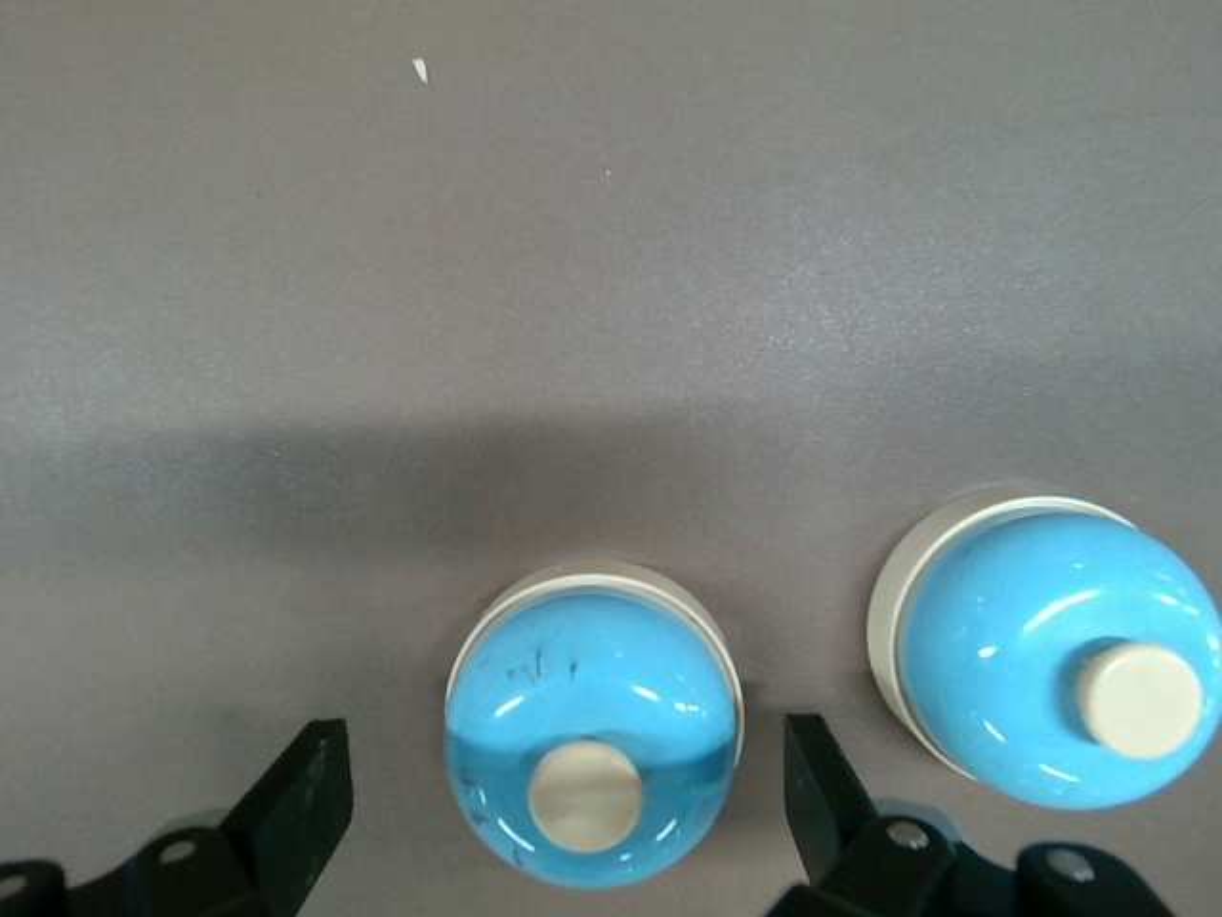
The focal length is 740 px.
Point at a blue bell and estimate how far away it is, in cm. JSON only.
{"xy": [594, 734], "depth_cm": 12.4}
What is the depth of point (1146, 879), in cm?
16.7
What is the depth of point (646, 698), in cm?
12.6
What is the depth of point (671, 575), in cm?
16.5
